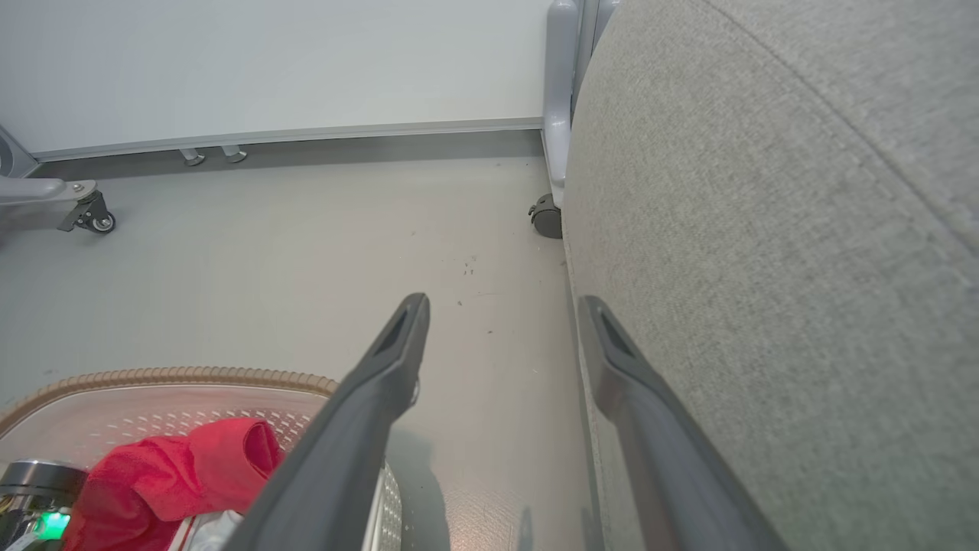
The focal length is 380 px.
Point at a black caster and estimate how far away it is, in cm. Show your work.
Position in the image: (544, 217)
Opposite edges: (543, 195), (546, 236)
Span in the image = √((546 − 543)² + (236 − 195)²) = 41 px
Physical span ≈ 5.7 cm
Distance = focal length × physical span ÷ span in the image = 380 × 5.7 ÷ 41 = 52.8 cm
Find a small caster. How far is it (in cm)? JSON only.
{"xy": [98, 223], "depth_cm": 58.0}
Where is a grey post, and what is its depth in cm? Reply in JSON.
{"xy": [561, 76], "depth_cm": 53.3}
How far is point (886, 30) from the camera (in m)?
0.109
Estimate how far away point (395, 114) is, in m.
0.593
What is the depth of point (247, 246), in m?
0.557
